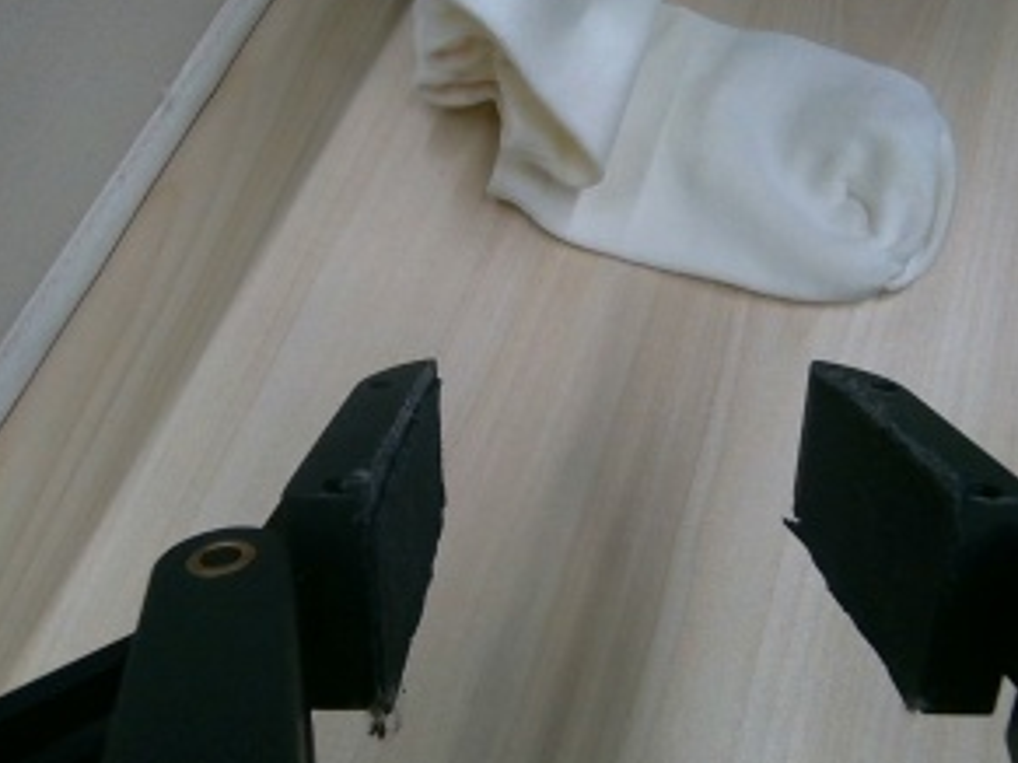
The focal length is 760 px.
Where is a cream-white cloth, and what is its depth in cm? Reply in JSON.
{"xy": [722, 152], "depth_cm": 20.7}
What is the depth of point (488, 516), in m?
0.174
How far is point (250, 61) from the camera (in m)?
0.217
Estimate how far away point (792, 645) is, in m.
0.165
